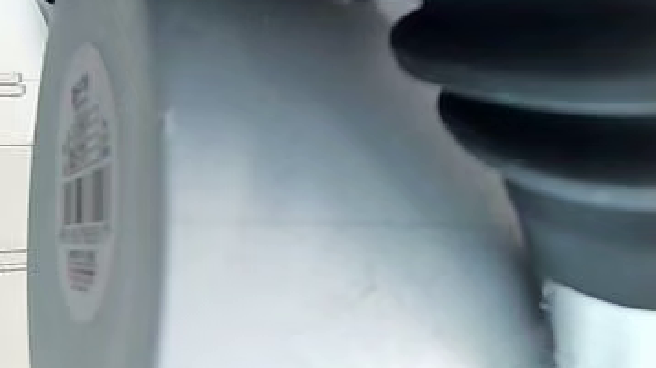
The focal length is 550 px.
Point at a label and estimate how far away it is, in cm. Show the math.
Position in the image: (85, 198)
Edges: (83, 321), (90, 45)
Size in pixels = sqrt((90 - 83)^2 + (321 - 45)^2) = 276 px
True size: about 4.0 cm
Distance = focal length * true size / size in pixels = 550 * 4.0 / 276 = 8.0 cm
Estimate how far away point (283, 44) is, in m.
0.07
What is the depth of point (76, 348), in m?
0.08
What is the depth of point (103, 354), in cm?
7.1
